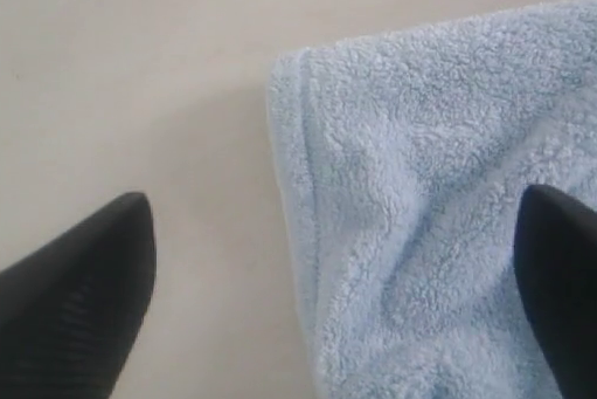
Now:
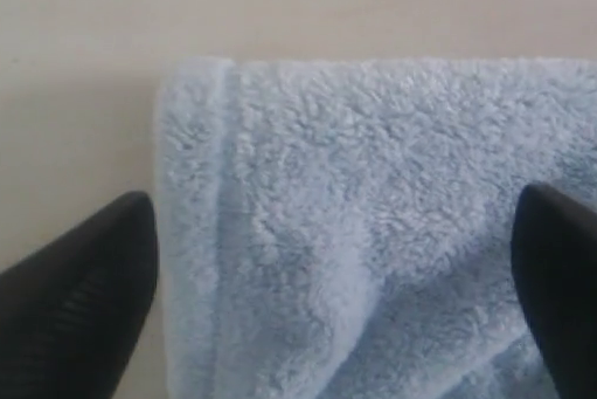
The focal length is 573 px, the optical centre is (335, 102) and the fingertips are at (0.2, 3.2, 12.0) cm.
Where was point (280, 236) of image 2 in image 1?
[344, 144]
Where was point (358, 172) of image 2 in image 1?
[393, 98]
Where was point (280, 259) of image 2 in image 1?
[347, 161]
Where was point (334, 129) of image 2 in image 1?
[369, 67]
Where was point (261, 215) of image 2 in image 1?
[329, 130]
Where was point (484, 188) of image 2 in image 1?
[496, 103]
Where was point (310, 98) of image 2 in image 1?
[353, 53]
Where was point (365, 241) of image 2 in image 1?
[409, 150]
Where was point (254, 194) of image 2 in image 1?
[323, 115]
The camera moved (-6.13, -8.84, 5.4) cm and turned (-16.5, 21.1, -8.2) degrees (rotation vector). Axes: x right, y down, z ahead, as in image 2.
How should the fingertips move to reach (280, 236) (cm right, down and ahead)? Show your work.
Match in image 1: (344, 144)
Lens distortion: small
Without the rotation = (344, 144) rotated by (16.5, -21.1, 8.2) degrees = (127, -43)
Shift in y = -43 - 236 = -279 px
Pixels from centre = -43 - 102 = -145 px
Depth = (focal length * move down - pixels from centre * move ahead) / shift = (573 * (-8.84) - (-145) * 5.4) / (-279) = (-5065.32 - (-783)) / (-279) = -4282.32 / (-279) = 15.3 cm
Right of the camera = (x - centre x) * depth / focal length = (280 - 335) * 15.3 / 573 = -1.5 cm
Down from the camera = (y - centre y) * depth / focal length = (236 - 102) * 15.3 / 573 = 3.6 cm
Offset = (right, down, depth) - fingertips = (-1.5, 3.6, 15.3) - (0.2, 3.2, 12.0) = (-1.7, 0.4, 3.3) cm
If I closed now, would that point be between the fingertips? no
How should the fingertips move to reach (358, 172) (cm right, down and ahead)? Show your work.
Match in image 1: (393, 98)
Lens distortion: small
Without the rotation = (393, 98) rotated by (16.5, -21.1, 8.2) degrees = (188, -83)
Shift in y = -83 - 172 = -255 px
Pixels from centre = -83 - 102 = -185 px
Depth = (focal length * move down - pixels from centre * move ahead) / shift = (573 * (-8.84) - (-185) * 5.4) / (-255) = (-5065.32 - (-999)) / (-255) = -4066.32 / (-255) = 15.9 cm
Right of the camera = (x - centre x) * depth / focal length = (358 - 335) * 15.9 / 573 = 0.6 cm
Down from the camera = (y - centre y) * depth / focal length = (172 - 102) * 15.9 / 573 = 1.9 cm
Offset = (right, down, depth) - fingertips = (0.6, 1.9, 15.9) - (0.2, 3.2, 12.0) = (0.4, -1.3, 3.9) cm
If I closed now, would that point be between the fingertips? no
